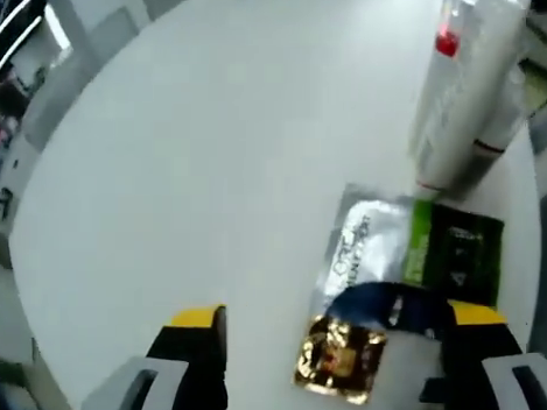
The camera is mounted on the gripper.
**Find the distance between the point at (379, 29) and the camera.**
12.8 inches.

**Of the two, the point at (267, 39) and the point at (485, 103), which one is farther back?**
The point at (267, 39).

**Farther one, the point at (191, 62) or the point at (363, 246)?**
The point at (191, 62).

**Could you figure out which of the point at (359, 370) and the point at (442, 70) is farther away?**
The point at (359, 370).

